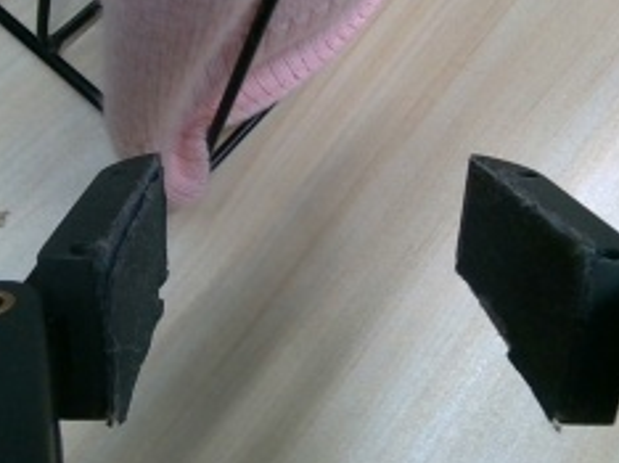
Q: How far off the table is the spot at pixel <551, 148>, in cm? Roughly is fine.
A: 0
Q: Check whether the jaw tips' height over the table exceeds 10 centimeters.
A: Nope.
